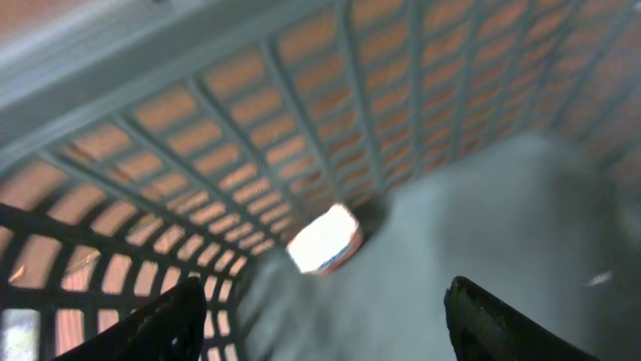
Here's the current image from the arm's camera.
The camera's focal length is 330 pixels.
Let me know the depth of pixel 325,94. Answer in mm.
179 mm
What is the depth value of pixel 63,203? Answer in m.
0.167 m
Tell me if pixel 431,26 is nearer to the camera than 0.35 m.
yes
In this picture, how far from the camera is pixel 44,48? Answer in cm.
11.8 cm
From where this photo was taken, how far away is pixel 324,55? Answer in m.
0.158 m
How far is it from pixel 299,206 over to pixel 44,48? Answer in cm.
18.7 cm
